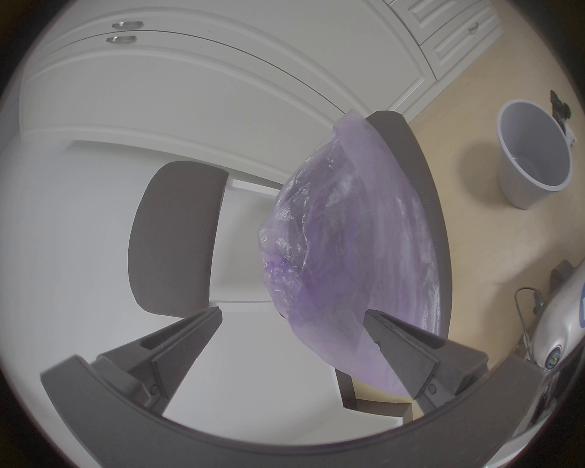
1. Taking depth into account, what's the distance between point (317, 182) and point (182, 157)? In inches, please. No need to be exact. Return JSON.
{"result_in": 22}
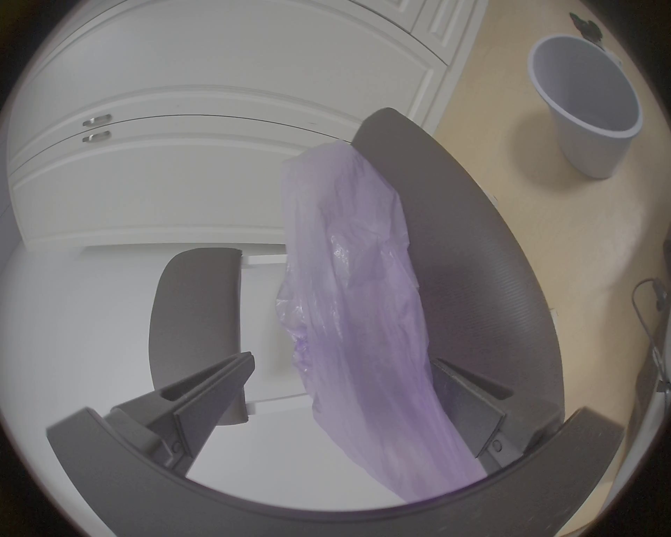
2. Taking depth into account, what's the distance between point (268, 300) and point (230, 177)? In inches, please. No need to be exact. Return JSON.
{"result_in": 18}
